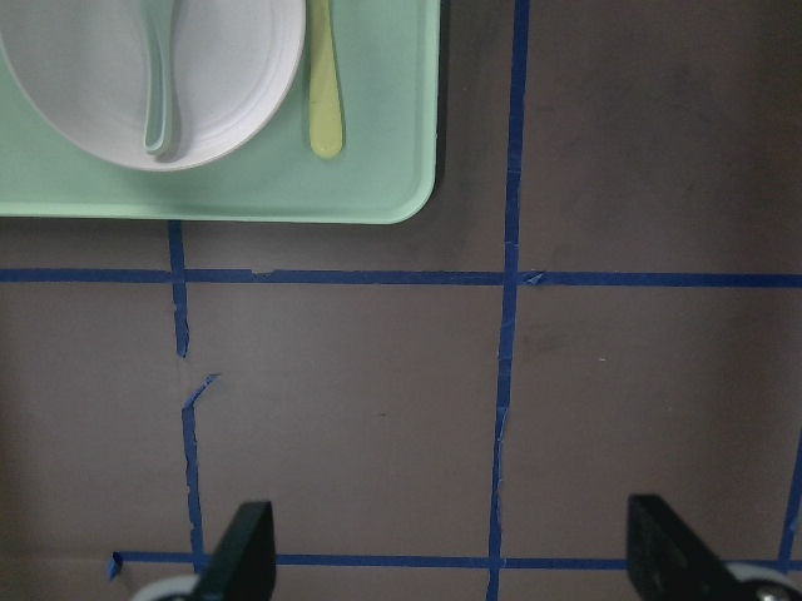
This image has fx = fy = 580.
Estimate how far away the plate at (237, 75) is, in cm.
37.6
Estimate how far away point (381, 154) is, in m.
0.41
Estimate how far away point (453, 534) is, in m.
0.48
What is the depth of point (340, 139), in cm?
40.1
